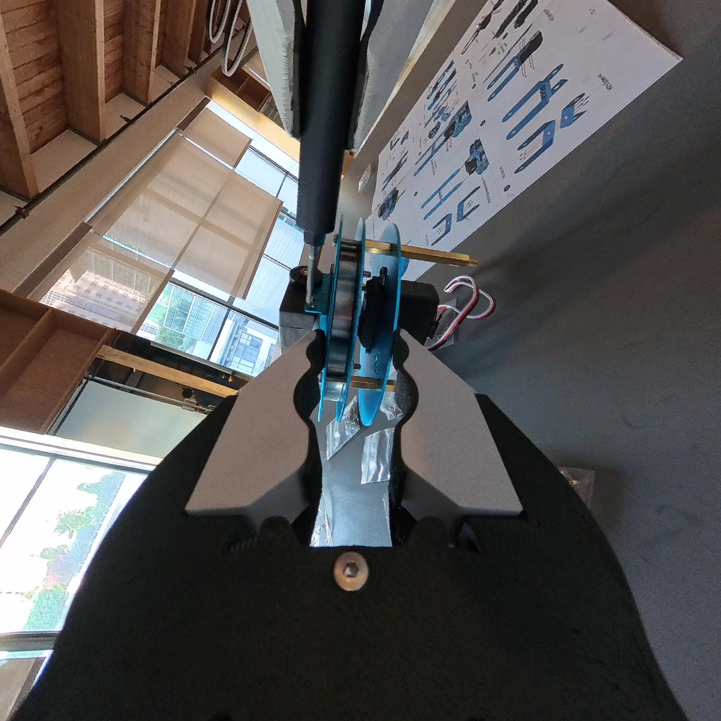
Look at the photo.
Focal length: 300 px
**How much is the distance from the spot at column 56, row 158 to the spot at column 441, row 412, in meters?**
5.004 m

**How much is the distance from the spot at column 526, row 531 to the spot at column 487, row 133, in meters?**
0.329 m

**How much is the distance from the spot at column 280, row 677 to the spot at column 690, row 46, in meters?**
0.298 m

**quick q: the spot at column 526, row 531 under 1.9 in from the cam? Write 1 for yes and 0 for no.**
0

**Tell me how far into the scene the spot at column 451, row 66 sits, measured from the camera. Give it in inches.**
Looks like 17.2 in.

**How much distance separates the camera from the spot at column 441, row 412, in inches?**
3.4 in from the camera.

